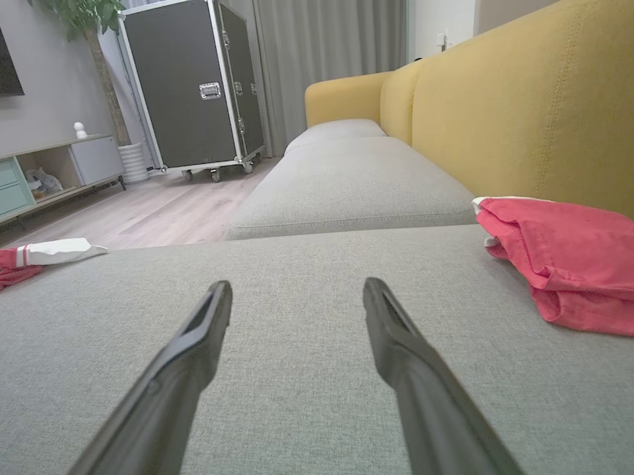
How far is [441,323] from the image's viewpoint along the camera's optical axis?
0.27 m

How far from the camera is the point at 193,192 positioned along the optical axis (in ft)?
8.29

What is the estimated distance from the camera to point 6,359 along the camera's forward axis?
0.26 metres

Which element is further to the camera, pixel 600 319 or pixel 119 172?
pixel 119 172

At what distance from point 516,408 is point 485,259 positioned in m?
0.20

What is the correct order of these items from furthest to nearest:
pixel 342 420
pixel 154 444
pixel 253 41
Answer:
pixel 253 41, pixel 342 420, pixel 154 444

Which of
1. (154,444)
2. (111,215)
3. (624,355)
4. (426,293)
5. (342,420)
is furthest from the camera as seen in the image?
(111,215)

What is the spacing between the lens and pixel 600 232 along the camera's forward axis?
0.990 feet

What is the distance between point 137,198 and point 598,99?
9.128ft

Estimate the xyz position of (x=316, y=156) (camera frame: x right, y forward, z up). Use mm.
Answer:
(-5, 1149, 277)

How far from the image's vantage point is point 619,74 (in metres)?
0.49

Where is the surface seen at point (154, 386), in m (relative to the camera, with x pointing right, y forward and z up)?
(-0.034, 0.064, -0.032)

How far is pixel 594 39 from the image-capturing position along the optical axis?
49.7cm

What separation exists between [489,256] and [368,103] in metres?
2.59

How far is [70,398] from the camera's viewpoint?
21.9 cm

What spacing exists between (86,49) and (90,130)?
30.88 inches

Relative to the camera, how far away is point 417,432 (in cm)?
6.6

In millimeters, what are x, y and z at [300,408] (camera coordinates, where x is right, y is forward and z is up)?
(-10, 203, -111)

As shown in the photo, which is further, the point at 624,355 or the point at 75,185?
the point at 75,185

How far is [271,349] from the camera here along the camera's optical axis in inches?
9.81

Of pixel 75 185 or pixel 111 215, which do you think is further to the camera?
pixel 75 185

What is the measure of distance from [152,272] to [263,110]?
352.1 centimetres

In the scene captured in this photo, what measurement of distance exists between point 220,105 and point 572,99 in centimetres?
246.2
